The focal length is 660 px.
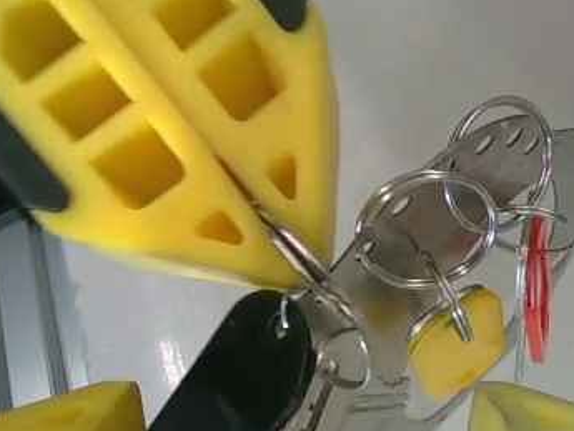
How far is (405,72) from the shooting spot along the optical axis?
0.32m

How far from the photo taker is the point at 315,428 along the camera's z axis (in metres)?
0.12

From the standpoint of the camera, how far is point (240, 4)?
93mm

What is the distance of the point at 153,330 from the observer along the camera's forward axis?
300mm

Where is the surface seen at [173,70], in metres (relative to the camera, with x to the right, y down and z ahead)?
(-0.016, -0.021, 0.093)

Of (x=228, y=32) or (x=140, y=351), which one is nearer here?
(x=228, y=32)

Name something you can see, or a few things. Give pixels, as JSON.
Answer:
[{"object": "perforated silver plate", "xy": [551, 173]}, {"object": "yellow tag", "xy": [455, 343]}, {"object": "red tag", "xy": [536, 282]}]

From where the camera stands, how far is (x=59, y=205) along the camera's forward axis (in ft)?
0.30

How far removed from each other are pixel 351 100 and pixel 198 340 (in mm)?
136

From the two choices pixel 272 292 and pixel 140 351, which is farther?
pixel 140 351

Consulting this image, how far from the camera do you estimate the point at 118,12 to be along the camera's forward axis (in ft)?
0.30

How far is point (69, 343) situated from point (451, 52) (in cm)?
23.1

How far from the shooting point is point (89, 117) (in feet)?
0.31

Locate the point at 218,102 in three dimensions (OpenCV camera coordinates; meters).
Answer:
(-0.010, -0.017, 0.096)

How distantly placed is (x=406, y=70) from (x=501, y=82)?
0.05 metres

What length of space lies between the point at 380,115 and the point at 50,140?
23.8 centimetres

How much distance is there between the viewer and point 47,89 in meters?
0.09

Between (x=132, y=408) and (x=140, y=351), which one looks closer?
(x=132, y=408)
